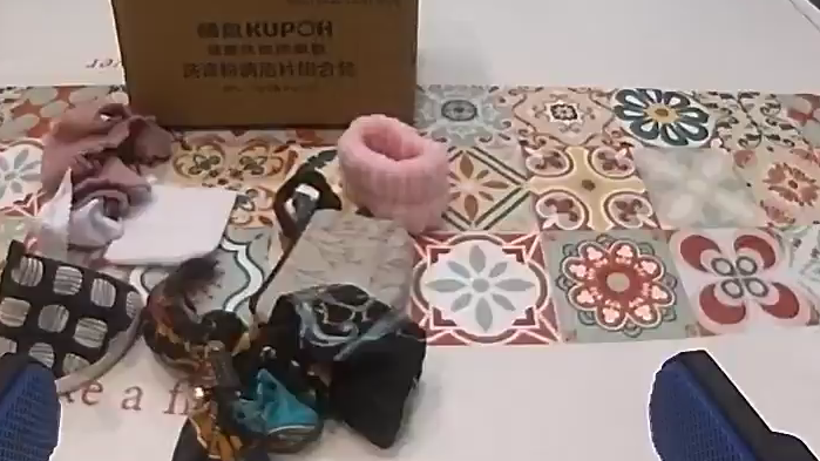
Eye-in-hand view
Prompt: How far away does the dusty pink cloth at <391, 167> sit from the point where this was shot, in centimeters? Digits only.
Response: 46.3

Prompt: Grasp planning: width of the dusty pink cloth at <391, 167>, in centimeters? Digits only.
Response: 7.9

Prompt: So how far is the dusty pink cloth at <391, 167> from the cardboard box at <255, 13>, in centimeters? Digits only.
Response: 15.9

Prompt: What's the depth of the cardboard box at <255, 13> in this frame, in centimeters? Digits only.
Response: 52.3

